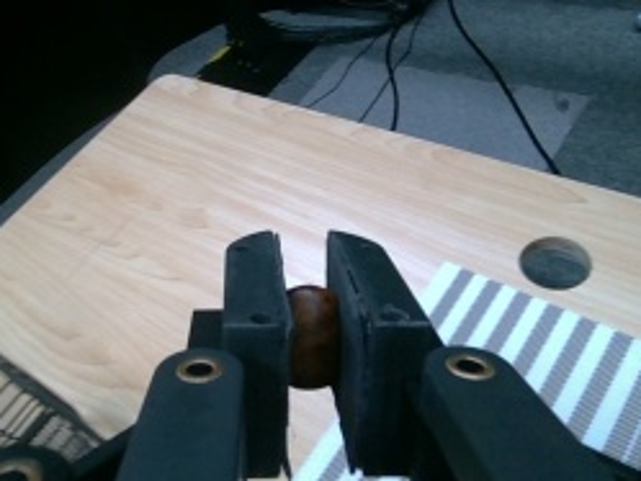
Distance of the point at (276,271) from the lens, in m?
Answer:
0.092 m.
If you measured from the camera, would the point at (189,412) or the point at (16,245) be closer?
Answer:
The point at (189,412).
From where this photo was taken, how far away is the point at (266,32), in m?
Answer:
1.779 m.
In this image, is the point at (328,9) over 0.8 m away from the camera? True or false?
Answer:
True.
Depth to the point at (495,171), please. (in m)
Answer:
0.519 m.
